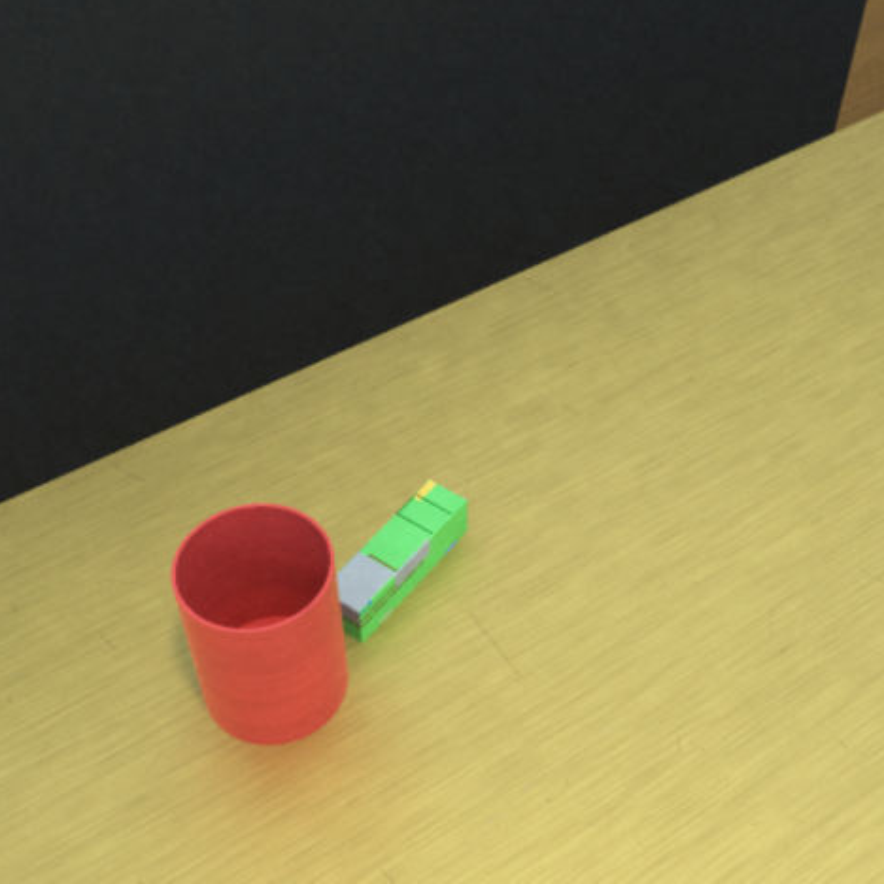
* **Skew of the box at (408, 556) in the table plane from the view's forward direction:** 37°
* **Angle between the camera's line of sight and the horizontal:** 46°
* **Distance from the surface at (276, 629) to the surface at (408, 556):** 5.7 in
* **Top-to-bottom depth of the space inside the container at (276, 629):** 4.0 in
